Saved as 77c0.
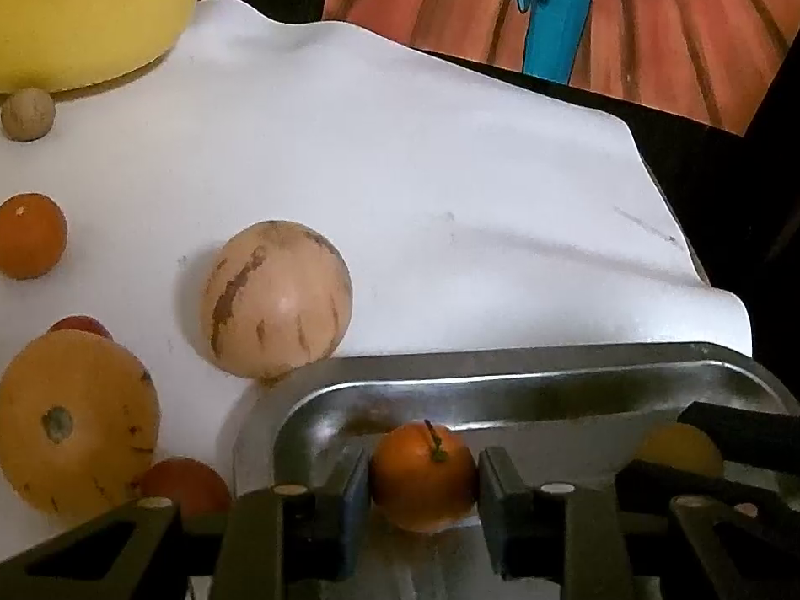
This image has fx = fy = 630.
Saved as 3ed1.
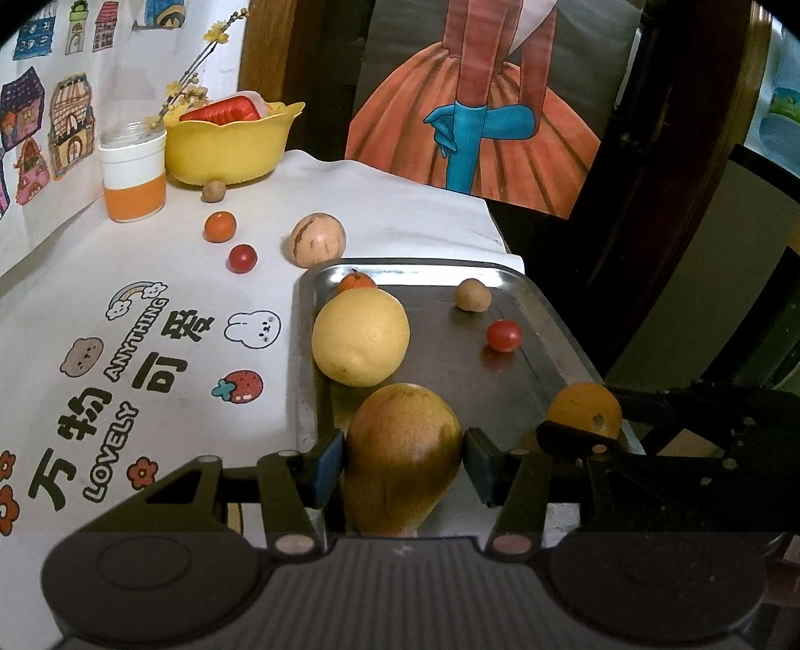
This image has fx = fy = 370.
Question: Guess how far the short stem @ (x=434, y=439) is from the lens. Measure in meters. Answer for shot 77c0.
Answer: ~0.141m

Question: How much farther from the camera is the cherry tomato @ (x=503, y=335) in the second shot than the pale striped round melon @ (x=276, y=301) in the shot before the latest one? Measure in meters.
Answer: 0.078m

